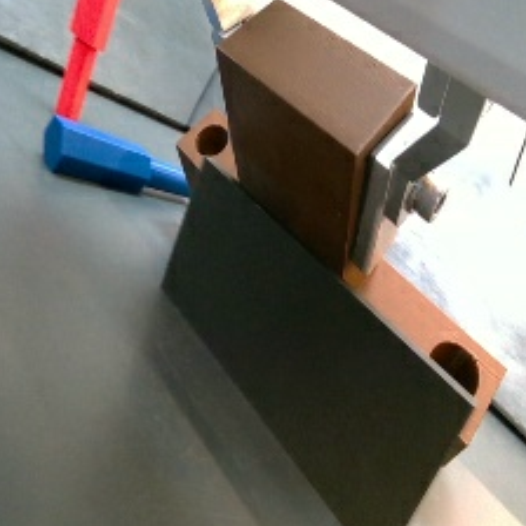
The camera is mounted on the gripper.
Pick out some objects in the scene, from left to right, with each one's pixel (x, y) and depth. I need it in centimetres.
1. blue screwdriver: [71, 146], 19.0 cm
2. brown block with holes: [308, 109], 11.1 cm
3. brown block with holes: [386, 290], 16.7 cm

